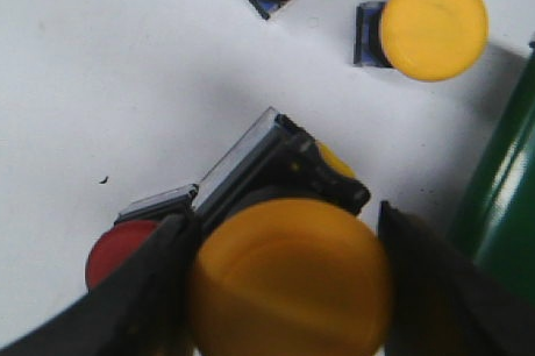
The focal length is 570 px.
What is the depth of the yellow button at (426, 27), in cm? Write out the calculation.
True size ~ 3.8 cm
Edges: (380, 27), (487, 27)
Size in the image = 487 - 380 = 107 px
Depth = focal length * true size / size in the image = 570 * 3.8 / 107 = 20.2 cm
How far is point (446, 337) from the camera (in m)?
0.088
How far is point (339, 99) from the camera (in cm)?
27.9
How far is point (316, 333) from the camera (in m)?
0.104
